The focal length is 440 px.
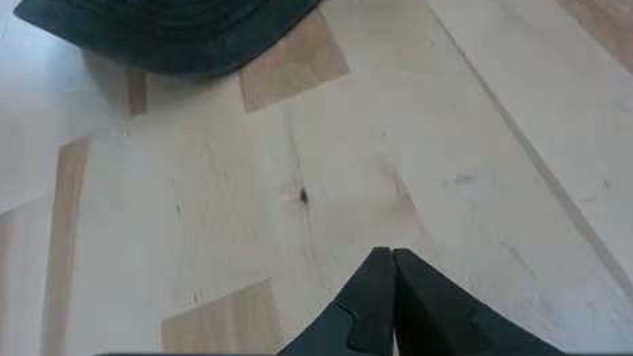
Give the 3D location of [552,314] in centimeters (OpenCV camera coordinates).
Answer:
(6.3, 3.7, 11.3)

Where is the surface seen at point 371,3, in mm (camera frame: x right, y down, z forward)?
(26, -81, 206)

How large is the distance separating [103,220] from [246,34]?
99 mm

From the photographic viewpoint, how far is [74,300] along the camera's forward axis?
0.527 ft

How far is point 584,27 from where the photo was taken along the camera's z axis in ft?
0.53

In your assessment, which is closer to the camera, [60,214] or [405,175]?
[405,175]

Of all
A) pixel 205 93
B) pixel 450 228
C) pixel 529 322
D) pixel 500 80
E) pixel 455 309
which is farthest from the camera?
pixel 205 93

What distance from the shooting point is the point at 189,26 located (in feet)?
0.64

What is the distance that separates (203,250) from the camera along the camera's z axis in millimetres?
157

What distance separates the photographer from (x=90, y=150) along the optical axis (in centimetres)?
20.3

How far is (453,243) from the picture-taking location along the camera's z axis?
0.432 ft

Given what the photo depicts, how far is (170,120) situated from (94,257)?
0.07 metres

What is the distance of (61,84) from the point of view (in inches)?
9.39

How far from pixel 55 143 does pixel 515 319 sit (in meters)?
0.21

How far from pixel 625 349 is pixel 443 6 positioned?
0.489 ft

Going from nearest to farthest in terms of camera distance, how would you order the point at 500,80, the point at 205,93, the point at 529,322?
the point at 529,322
the point at 500,80
the point at 205,93

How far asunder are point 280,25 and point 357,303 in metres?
0.16

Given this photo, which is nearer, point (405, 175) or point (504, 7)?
point (405, 175)

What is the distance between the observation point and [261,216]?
158 millimetres

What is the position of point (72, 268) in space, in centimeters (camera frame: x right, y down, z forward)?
(-9.0, 3.4, 16.9)

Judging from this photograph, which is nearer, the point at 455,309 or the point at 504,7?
the point at 455,309

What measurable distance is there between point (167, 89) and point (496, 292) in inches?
6.62

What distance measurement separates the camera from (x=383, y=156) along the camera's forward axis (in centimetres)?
15.7
